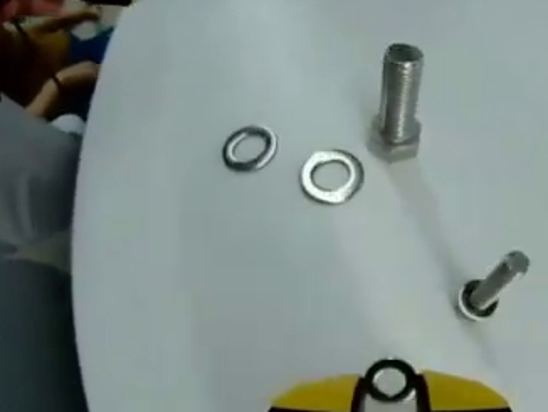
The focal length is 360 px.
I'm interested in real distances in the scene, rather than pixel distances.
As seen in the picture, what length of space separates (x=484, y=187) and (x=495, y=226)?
0.025m

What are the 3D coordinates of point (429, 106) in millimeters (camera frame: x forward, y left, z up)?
(213, -100, 67)

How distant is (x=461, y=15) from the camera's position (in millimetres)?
265

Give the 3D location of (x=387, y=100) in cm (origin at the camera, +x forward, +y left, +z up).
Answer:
(16.7, -5.5, 5.4)

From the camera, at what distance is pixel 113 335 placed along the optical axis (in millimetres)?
186

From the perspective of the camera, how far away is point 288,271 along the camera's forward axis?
179mm

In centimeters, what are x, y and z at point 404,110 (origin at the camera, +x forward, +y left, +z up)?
(17.0, -6.5, 5.0)

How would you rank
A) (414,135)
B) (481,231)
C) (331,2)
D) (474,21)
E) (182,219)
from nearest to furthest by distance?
(481,231), (414,135), (182,219), (474,21), (331,2)

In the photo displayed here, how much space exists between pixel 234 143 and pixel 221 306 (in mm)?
105

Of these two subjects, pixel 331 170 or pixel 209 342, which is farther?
pixel 331 170

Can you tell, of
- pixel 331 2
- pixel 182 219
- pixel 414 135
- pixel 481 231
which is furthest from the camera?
pixel 331 2

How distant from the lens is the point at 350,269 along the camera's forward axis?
6.75 inches

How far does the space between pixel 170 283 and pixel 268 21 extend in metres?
0.248

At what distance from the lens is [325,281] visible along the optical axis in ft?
0.563

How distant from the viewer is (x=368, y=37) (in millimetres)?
264

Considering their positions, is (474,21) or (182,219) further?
(474,21)

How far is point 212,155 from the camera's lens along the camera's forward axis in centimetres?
23.2

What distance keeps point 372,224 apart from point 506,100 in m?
0.140

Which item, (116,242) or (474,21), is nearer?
(116,242)

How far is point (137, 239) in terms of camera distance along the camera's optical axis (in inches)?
8.42

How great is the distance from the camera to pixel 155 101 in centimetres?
28.0

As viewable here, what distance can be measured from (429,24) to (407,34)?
1.11 inches

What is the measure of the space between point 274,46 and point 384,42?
0.091 meters
